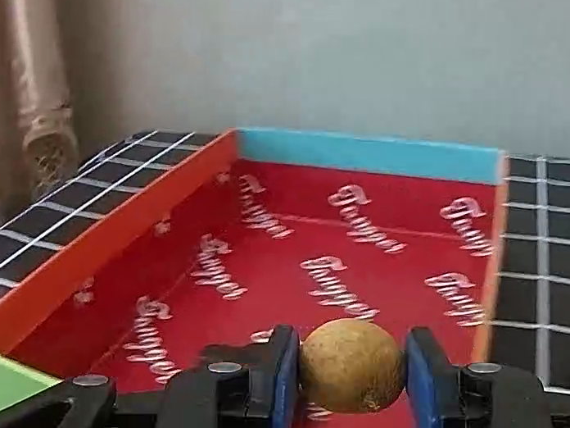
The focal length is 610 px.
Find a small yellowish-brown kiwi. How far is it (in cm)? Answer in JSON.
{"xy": [351, 363], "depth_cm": 13.1}
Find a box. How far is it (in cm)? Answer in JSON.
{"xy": [273, 225], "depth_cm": 38.8}
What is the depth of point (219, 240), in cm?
36.7
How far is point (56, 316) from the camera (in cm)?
22.9
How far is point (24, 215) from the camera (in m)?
0.404
